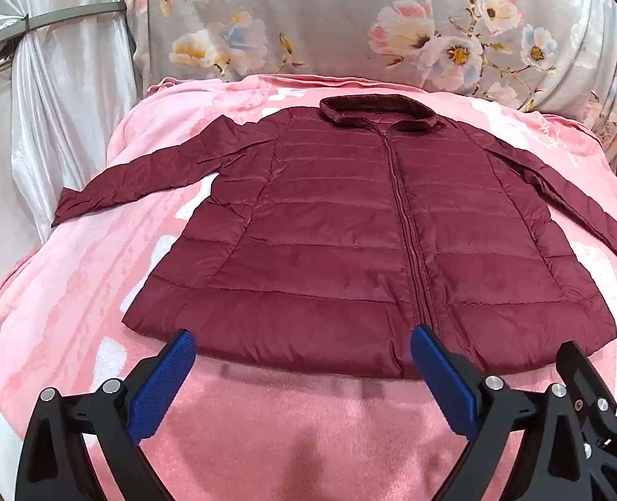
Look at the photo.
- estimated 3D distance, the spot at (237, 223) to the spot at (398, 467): 27 centimetres
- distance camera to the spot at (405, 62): 56 centimetres
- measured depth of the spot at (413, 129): 45 centimetres
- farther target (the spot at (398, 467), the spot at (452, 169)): the spot at (452, 169)
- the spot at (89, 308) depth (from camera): 23 centimetres
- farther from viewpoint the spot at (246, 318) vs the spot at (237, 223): the spot at (237, 223)
